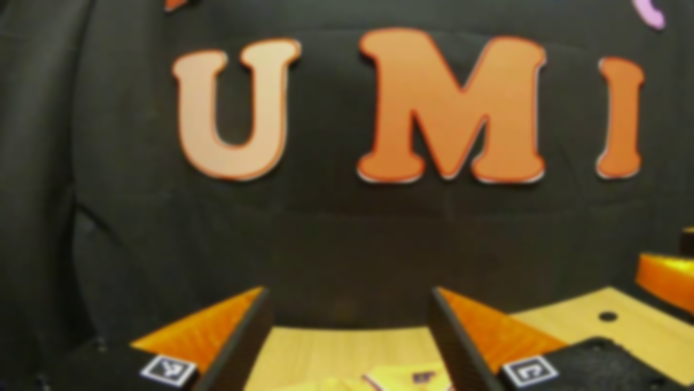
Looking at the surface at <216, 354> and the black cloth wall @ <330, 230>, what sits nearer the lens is the surface at <216, 354>.
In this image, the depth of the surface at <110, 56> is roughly 54 cm.
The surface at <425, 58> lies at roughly 53 cm from the camera.
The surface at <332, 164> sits 59 cm from the camera.
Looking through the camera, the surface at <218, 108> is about 60 cm away.
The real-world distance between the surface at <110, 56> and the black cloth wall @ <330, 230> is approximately 73 cm.
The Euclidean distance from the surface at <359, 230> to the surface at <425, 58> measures 40 cm.
